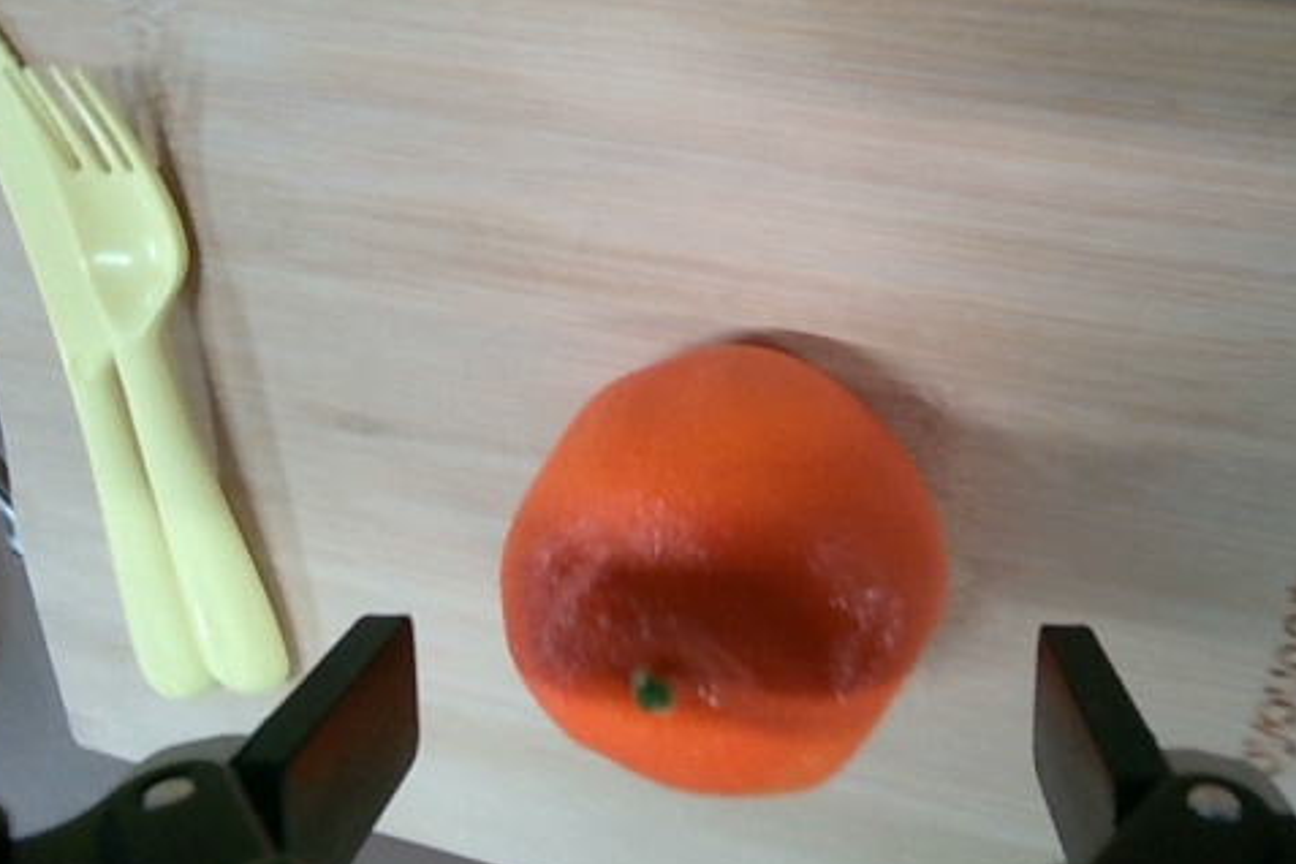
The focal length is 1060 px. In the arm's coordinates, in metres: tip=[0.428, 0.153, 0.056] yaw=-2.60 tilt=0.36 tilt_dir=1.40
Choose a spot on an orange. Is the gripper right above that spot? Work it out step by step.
Orange: at (726, 566)
Spot straight below the gripper: (727, 681)
Offset right in the picture ≈ 0.001 m
Offset up in the picture ≈ 0.021 m
Picture right, in the arm's axes = (cos(yaw), sin(yaw)) = (cos(-2.60), sin(-2.60)) = (-0.857, -0.516)
Picture up, in the arm's axes = (-sin(yaw), cos(yaw)) = (0.516, -0.857)
Move = offset right × picture right + offset up × picture up = 0.001 × (-0.857, -0.516) + 0.021 × (0.516, -0.857) = (0.010, -0.019) m
New position = tip + move = (0.428, 0.153) + (0.010, -0.019) = (0.438, 0.134) m
Length of the move = √(0.010² + (-0.019)²) = 0.021 m
Lined up (within 0.02 m)? 0.021 ≥ 0.02, so no
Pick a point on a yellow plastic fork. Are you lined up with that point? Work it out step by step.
Yellow plastic fork: at (148, 354)
Spot straight below the gripper: (727, 681)
Offset right in the picture ≈ -0.140 m
Offset up in the picture ≈ 0.026 m
Picture right, in the arm's axes = (cos(yaw), sin(yaw)) = (cos(-2.60), sin(-2.60)) = (-0.857, -0.516)
Picture up, in the arm's axes = (-sin(yaw), cos(yaw)) = (0.516, -0.857)
Move = offset right × picture right + offset up × picture up = -0.140 × (-0.857, -0.516) + 0.026 × (0.516, -0.857) = (0.133, 0.050) m
New position = tip + move = (0.428, 0.153) + (0.133, 0.050) = (0.561, 0.203) m
Length of the move = √(0.133² + 0.050²) = 0.142 m
Lined up (within 0.02 m)? 0.142 ≥ 0.02, so no
